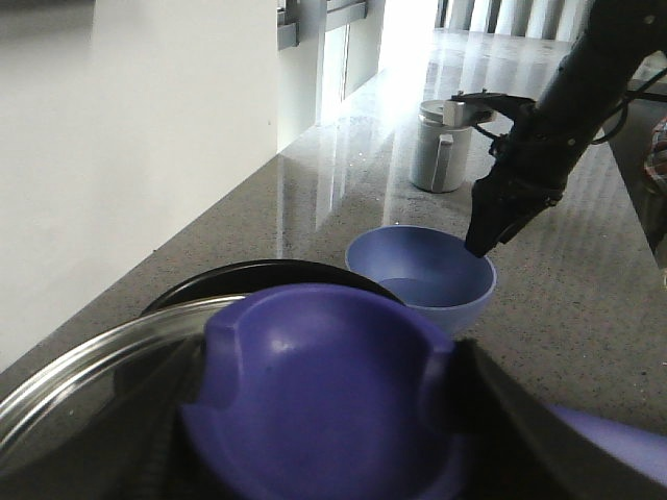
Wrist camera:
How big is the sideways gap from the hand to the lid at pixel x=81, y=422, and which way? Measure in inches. The side-to-side move that centers the gripper on the lid at pixel x=81, y=422 is 1.5 in to the left.
